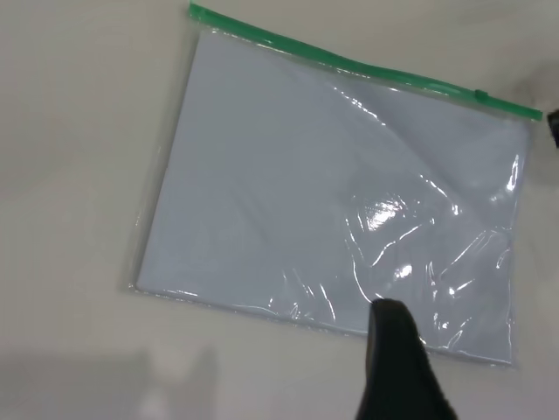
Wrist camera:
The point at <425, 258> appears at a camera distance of 43.8 cm.
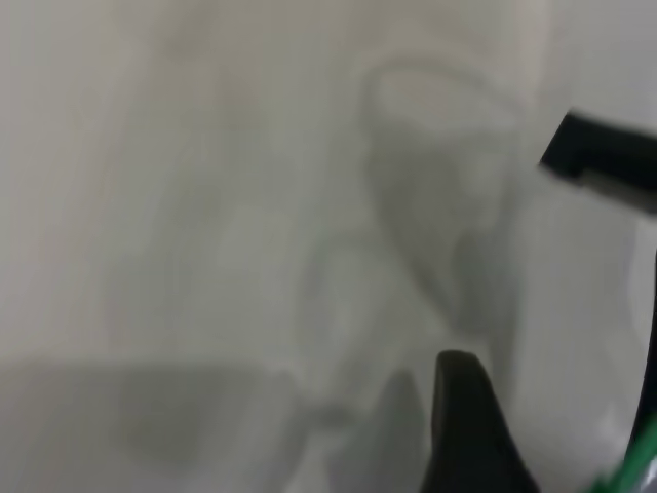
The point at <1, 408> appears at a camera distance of 16.8 cm.
